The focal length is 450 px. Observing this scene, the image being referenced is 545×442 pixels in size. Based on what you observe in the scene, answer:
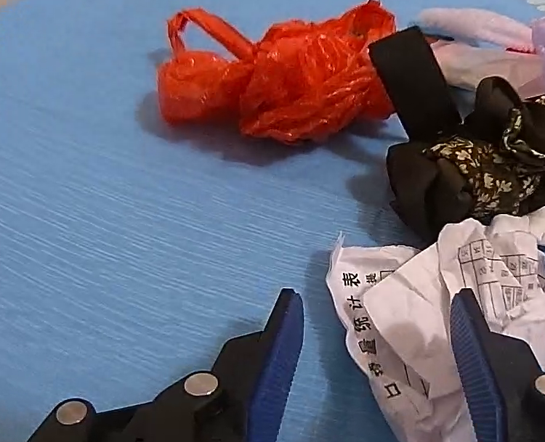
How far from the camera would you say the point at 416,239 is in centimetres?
17.1

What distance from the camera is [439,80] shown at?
16.5 centimetres

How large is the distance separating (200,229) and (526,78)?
0.547 ft

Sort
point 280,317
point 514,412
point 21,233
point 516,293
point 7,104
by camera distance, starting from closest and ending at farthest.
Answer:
point 514,412, point 280,317, point 516,293, point 21,233, point 7,104

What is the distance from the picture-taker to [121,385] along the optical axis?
0.412ft

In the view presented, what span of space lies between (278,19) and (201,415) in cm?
26.3

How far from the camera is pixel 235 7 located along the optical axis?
283 millimetres

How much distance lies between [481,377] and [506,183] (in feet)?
0.317

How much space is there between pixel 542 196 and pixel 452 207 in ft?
0.178

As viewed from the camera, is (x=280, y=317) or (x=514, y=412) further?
(x=280, y=317)

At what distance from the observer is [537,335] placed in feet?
0.406

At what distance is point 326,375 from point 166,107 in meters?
0.127

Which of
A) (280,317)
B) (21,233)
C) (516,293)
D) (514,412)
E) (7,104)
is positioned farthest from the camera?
(7,104)

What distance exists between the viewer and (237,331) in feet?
0.464

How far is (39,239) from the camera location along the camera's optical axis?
0.154 meters

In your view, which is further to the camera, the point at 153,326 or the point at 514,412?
the point at 153,326

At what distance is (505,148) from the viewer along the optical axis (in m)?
0.148

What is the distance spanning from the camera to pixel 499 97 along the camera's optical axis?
148mm

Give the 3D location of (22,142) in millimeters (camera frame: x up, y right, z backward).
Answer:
(32, -117, -181)

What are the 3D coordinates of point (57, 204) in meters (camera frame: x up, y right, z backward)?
(0.005, -0.087, -0.165)

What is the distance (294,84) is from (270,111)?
0.015 metres

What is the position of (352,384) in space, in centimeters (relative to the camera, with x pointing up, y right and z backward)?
(-5.1, 2.3, -13.2)

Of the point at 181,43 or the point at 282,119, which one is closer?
the point at 282,119
